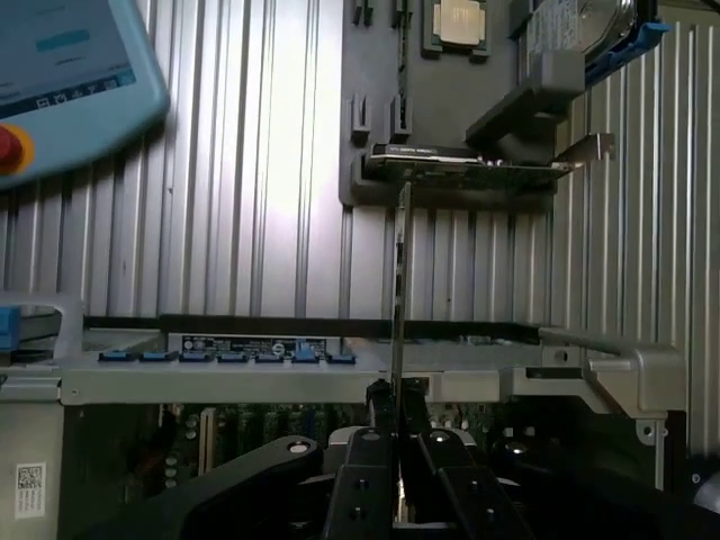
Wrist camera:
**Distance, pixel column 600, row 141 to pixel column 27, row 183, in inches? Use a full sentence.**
The vector from pixel column 600, row 141 to pixel column 27, row 183 has a length of 17.6 in.

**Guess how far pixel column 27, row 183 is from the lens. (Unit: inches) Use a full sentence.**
Seen from the camera, pixel column 27, row 183 lies at a depth of 14.3 in.

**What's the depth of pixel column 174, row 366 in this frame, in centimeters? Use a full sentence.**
Relative to the camera, pixel column 174, row 366 sits at a depth of 22.7 cm.

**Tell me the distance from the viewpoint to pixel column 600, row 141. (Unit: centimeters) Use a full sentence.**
From where the picture was taken, pixel column 600, row 141 is about 30.6 cm away.

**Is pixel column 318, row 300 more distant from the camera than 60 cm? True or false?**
False

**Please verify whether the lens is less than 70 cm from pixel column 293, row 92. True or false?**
True

